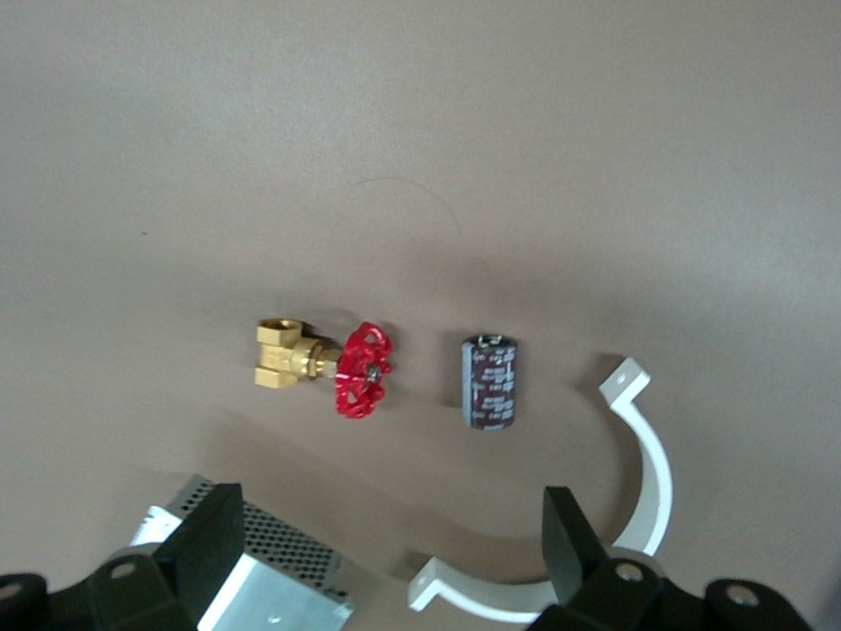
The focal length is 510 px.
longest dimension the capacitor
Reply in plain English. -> around 0.052 m
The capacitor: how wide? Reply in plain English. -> Around 0.027 m across.
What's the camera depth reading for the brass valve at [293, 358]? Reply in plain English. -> The depth is 0.274 m.
